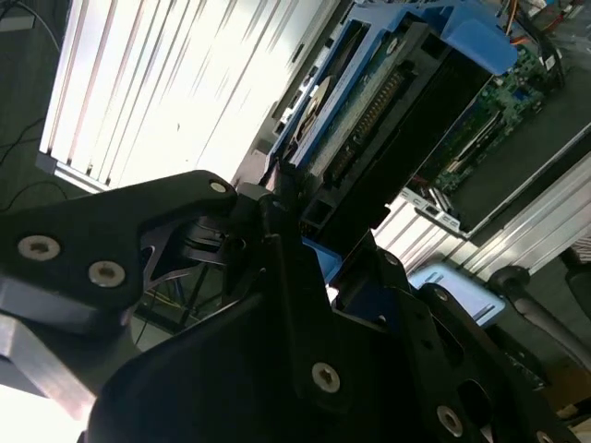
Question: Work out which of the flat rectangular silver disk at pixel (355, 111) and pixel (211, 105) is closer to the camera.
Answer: It's the flat rectangular silver disk at pixel (355, 111).

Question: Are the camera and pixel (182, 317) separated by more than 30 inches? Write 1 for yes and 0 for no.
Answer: 1

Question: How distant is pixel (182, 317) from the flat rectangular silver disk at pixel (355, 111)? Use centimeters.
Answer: That's roughly 188.3 centimeters.

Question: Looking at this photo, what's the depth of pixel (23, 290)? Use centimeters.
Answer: It's roughly 6.2 centimeters from the lens.

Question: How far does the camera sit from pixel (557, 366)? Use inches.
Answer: Pixel (557, 366) sits about 82.4 inches away.

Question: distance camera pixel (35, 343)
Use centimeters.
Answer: 6.4 centimeters from the camera.

